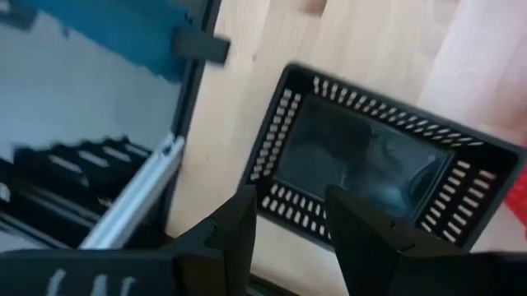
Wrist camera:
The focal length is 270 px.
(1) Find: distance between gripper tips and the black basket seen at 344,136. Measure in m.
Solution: 0.134
